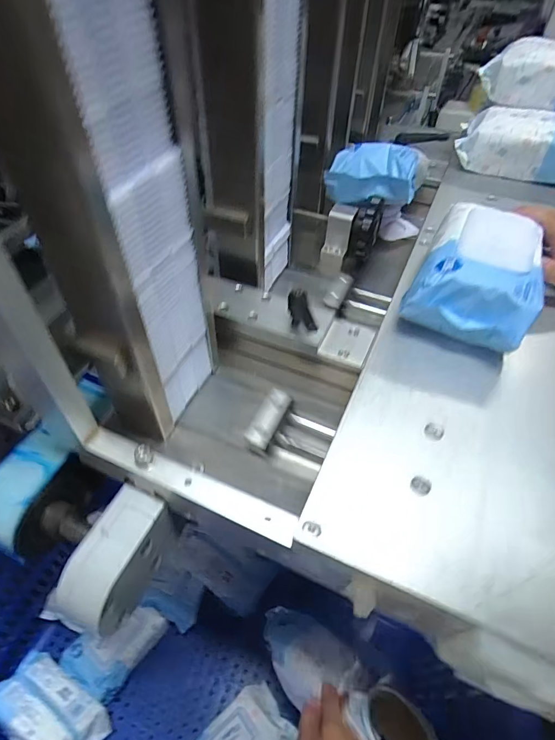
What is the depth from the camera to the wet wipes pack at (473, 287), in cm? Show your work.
Edges: (509, 211), (458, 341)
Real size across the view ≈ 13.1 cm
Size in the image = sqrt((509 - 458)^2 + (341 - 211)^2) = 140 px
Focal length ≈ 430 px
Distance = focal length * real size / size in the image = 430 * 13.1 / 140 = 40.2 cm
